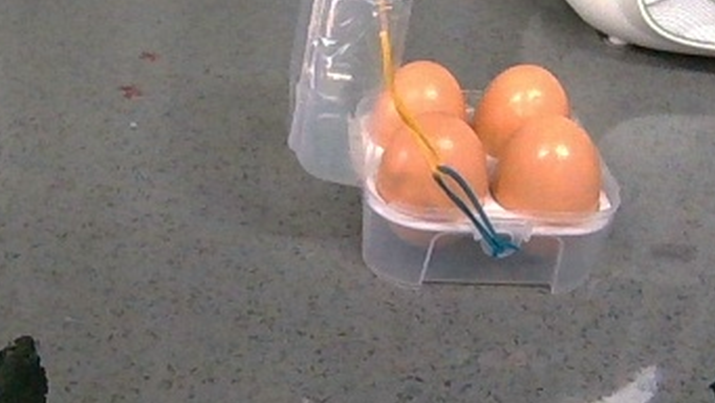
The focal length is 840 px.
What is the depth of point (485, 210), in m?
0.315
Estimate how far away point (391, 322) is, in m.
0.311
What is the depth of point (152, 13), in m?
0.566
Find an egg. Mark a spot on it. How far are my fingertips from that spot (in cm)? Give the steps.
Where the fingertips would meet: pixel (377, 369), depth ≈ 10.2 cm
Egg: pixel (550, 168), depth ≈ 31.3 cm
Forward = object depth − fingertip depth = 31.3 − 10.2 = 21.1 cm
Right of the fingertips ≈ 8.3 cm
Down from the fingertips ≈ -3.0 cm
Distance = √(forward² + right² + down²) = √(21.1² + 8.3² + (-3.0)²) = 22.9 cm
